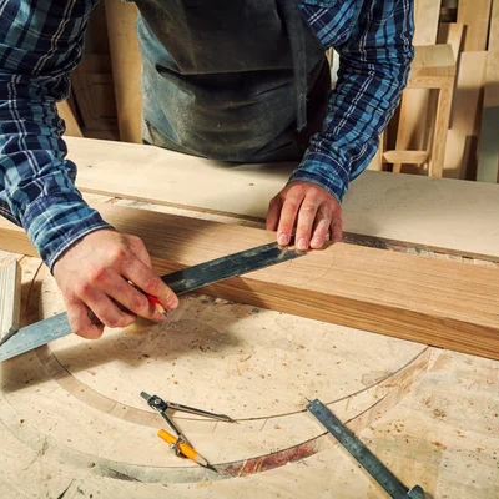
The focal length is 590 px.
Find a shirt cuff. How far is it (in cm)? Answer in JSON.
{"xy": [59, 223], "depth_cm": 66.5}
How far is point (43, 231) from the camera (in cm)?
66.3
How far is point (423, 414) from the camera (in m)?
0.59
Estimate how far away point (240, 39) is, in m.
0.79
